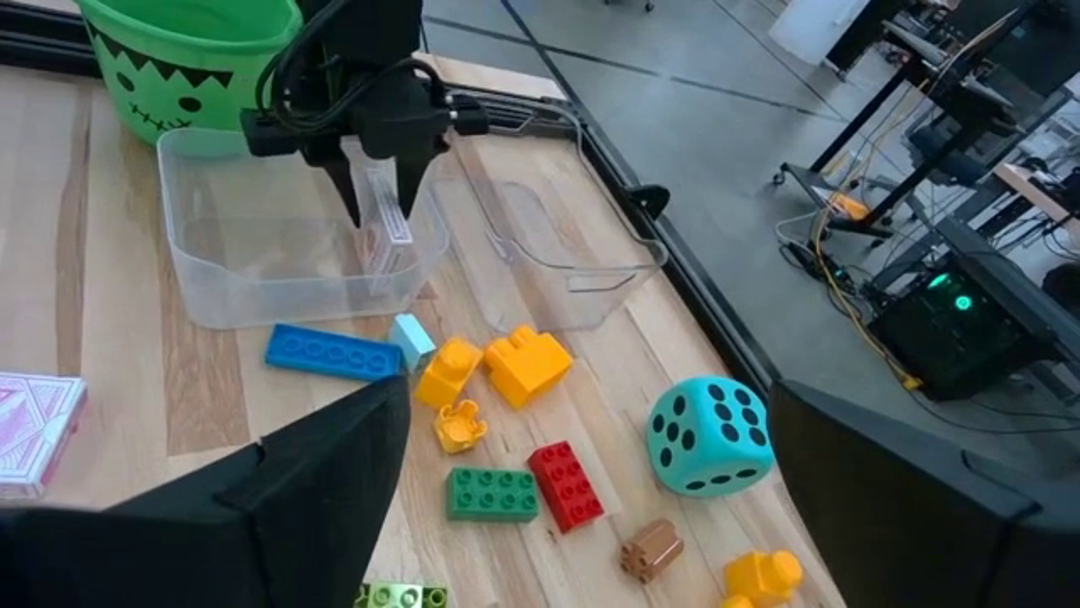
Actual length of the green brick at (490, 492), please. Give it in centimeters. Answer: It's 6.5 cm long.
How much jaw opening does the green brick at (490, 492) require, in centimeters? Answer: Around 3.5 cm across.
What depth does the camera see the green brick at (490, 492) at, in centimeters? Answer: Roughly 39.5 cm.
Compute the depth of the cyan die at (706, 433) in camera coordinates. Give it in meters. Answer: 0.447 m.
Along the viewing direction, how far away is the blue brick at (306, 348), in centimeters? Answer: Somewhere near 41.6 cm.
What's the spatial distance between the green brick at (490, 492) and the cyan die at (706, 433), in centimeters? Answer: About 18.2 cm apart.
